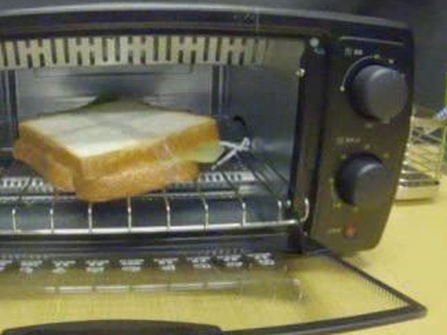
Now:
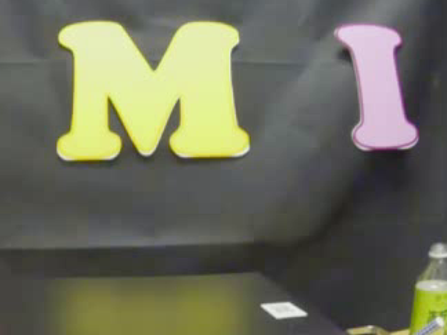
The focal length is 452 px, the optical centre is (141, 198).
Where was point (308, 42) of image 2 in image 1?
out of view
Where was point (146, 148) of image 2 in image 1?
out of view
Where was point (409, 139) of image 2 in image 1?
out of view
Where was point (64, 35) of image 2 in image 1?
out of view
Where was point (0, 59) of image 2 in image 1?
out of view
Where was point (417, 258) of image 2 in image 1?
[439, 80]
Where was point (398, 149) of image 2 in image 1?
out of view
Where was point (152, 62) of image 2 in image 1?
out of view
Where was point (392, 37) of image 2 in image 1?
out of view
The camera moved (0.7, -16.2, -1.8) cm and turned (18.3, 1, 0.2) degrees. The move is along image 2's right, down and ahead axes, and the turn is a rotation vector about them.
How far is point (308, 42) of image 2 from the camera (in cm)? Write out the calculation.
Match in image 1: out of view, so can't triangulate
Depth ≈ 80.0 cm
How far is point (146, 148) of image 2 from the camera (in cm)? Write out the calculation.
Match in image 1: out of view, so can't triangulate
Depth ≈ 76.4 cm
